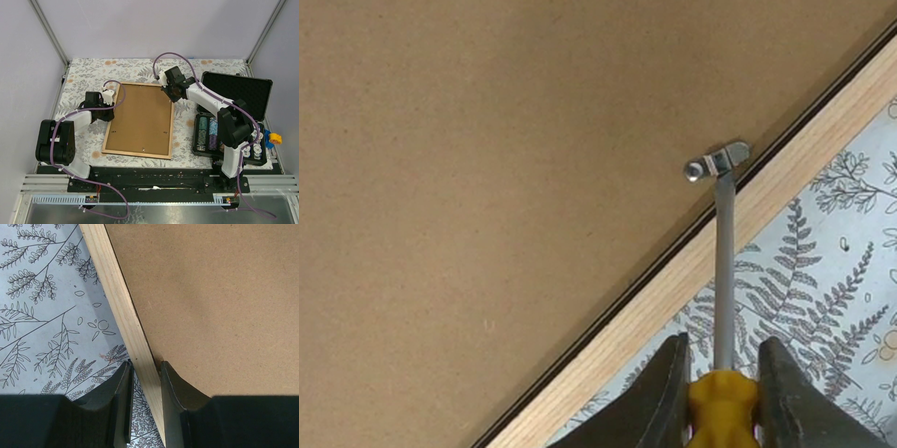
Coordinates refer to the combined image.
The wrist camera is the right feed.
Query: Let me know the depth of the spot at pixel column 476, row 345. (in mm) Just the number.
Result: 225
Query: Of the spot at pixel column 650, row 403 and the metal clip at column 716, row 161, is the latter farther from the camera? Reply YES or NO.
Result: YES
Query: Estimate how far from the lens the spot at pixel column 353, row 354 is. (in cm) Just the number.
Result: 22.4
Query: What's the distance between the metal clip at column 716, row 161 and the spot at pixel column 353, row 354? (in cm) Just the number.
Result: 13.5
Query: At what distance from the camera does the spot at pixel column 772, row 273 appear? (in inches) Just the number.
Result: 9.1
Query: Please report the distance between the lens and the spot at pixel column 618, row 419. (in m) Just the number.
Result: 0.092
